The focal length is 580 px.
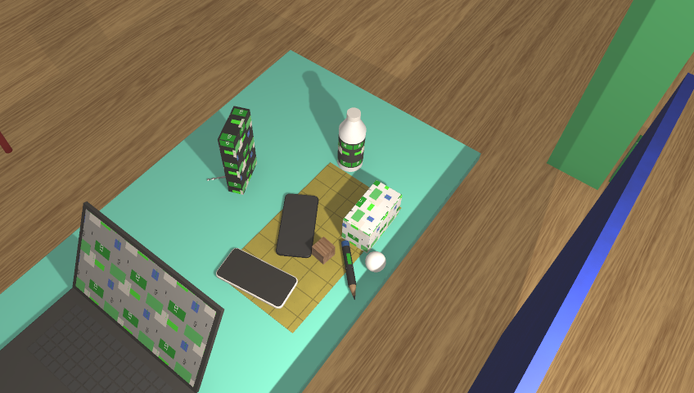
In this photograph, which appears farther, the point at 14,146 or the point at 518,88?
the point at 518,88

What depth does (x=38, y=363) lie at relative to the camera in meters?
1.049

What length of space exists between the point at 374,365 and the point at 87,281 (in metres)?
1.030

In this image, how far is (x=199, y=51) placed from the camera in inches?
104.55

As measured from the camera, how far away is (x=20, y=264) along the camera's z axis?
2008 millimetres

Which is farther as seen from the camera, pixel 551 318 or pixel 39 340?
pixel 39 340

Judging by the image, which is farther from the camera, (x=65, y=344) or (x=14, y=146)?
(x=14, y=146)

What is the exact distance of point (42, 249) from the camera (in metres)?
2.044

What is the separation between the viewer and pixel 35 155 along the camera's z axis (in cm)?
227.8

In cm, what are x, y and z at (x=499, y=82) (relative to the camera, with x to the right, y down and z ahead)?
(69.3, -51.9, 262.8)

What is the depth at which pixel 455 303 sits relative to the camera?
1.998m

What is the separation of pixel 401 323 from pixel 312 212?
0.828 metres

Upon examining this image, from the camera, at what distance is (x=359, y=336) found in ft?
6.283

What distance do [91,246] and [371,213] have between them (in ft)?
1.765

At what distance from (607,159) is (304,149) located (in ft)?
4.390

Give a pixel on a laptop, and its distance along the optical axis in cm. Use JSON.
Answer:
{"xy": [115, 324], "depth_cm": 109.8}

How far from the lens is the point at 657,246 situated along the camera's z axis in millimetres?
2165

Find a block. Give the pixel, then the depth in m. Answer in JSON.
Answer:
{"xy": [323, 250], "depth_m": 1.183}

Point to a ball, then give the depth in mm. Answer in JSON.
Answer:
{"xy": [375, 261], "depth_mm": 1168}

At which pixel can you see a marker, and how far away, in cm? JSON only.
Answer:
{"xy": [349, 267], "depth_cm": 118.2}

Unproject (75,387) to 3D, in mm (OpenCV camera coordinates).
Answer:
(-482, 339, 1028)
